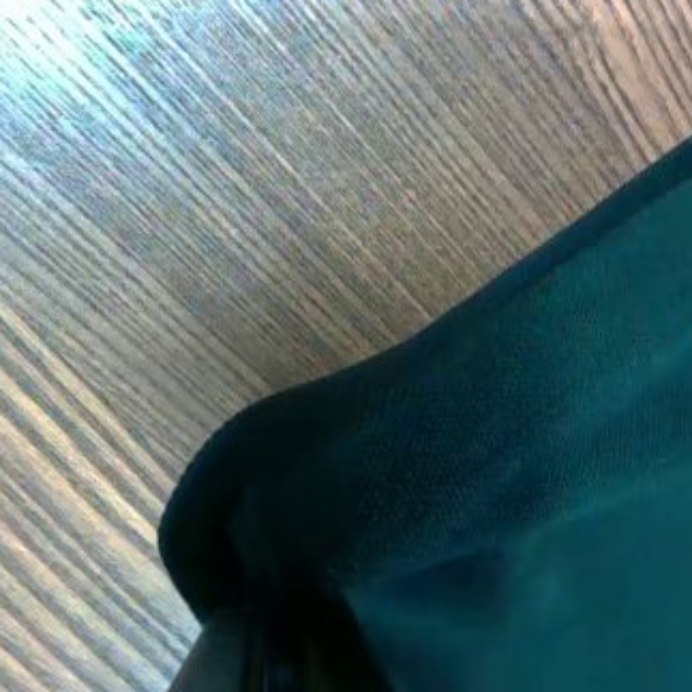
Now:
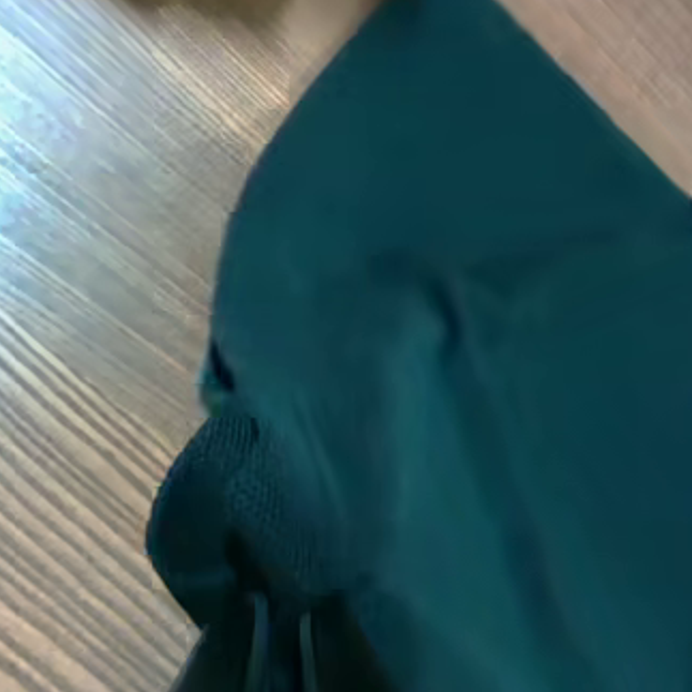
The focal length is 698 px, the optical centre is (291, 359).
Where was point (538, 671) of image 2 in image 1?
out of view
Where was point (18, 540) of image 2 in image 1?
[13, 675]
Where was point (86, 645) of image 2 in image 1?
out of view
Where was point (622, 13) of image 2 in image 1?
out of view
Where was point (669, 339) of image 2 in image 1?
out of view
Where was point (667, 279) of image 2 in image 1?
out of view
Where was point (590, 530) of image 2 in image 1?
out of view
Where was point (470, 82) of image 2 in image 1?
out of view
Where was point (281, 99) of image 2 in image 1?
out of view
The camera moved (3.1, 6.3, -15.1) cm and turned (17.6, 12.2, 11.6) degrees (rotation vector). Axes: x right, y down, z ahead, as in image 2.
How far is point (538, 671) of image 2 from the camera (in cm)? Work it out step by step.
In image 1: out of view, so can't triangulate
Estimated depth: about 34.1 cm
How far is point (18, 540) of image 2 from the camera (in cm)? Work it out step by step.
In image 1: (13, 675)
Lens distortion: small
Without the rotation = (13, 675) rotated by (-17.6, -12.2, -11.6) degrees = (-154, 1151)
Disparity in y = 1151 - 540 = 611 px
Pixels from centre = 1151 - 359 = 792 px
Depth = (focal length * move down - pixels from centre * move ahead) / disparity = (698 * 6.3 - 792 * (-15.1)) / 611 = (4397.4 - (-11959.2)) / 611 = 16356.6 / 611 = 26.8 cm
